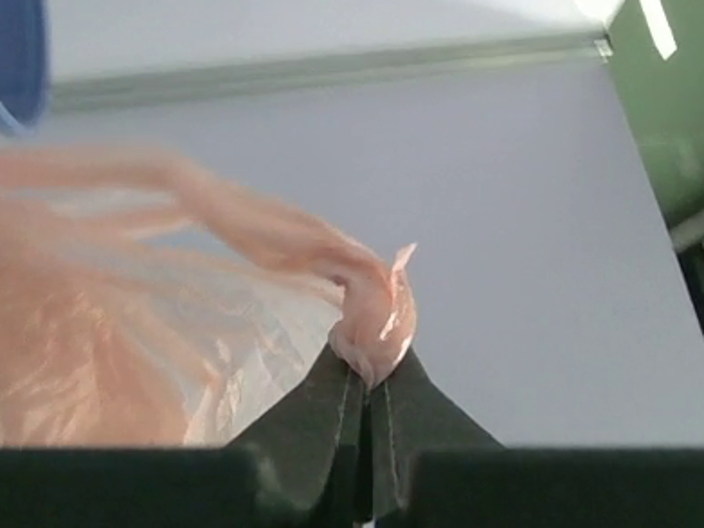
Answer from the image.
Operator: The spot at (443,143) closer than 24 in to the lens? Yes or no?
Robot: no
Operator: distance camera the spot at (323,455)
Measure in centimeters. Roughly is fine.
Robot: 8 cm
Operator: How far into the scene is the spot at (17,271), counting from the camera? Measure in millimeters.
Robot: 194 mm
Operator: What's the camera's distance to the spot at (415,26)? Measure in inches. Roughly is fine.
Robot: 39 in
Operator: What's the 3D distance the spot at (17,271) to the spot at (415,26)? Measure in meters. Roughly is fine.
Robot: 0.86 m
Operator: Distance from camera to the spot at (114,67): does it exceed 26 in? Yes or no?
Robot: yes
